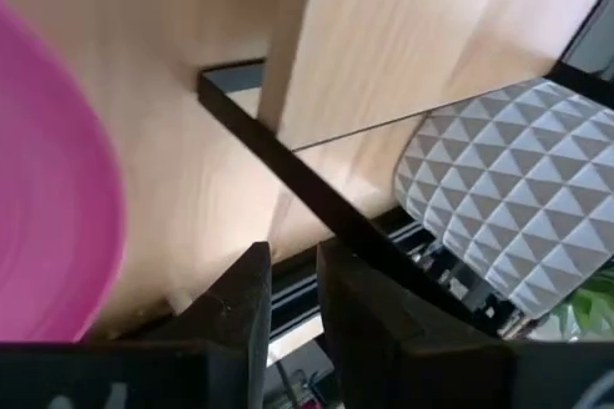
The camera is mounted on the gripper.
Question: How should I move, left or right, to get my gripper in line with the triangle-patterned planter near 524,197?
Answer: Right.

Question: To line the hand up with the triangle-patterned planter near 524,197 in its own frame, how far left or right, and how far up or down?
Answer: Right by 14.4 centimetres and down by 3.3 centimetres.

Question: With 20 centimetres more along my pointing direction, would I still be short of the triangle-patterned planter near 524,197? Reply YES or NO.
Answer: NO.

